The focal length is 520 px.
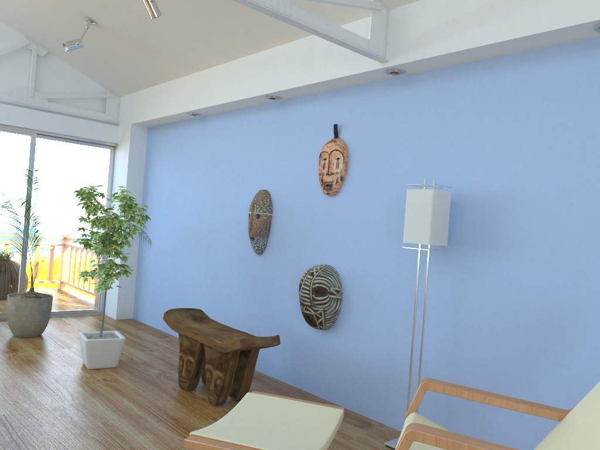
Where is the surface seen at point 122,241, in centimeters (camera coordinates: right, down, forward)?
(-139, 13, 407)

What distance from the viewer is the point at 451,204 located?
2994 mm

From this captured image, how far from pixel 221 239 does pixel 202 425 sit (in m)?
2.00

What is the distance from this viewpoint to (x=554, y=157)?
2584mm

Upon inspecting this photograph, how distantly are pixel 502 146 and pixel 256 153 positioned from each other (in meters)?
2.18

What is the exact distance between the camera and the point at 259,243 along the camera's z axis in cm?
421

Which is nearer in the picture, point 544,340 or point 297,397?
point 544,340

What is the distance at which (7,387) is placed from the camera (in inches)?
134

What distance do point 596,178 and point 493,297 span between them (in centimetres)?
78

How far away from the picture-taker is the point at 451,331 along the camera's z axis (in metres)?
2.95

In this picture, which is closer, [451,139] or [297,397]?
[451,139]

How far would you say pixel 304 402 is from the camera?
230 centimetres

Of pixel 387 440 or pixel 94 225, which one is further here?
pixel 94 225

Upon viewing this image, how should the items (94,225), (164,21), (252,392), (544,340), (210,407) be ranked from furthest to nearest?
1. (164,21)
2. (94,225)
3. (210,407)
4. (544,340)
5. (252,392)

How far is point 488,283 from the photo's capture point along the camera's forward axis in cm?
280

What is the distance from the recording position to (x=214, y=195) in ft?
15.9

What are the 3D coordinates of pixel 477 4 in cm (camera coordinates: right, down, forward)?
(93, -115, 273)

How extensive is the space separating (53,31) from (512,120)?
4.44m

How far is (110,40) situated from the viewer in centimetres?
483

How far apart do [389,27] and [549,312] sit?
1865 millimetres

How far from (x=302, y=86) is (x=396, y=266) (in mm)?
1464

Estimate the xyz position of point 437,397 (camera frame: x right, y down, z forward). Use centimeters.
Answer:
(79, 99, 299)

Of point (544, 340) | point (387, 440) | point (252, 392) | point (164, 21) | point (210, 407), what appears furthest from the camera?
point (164, 21)
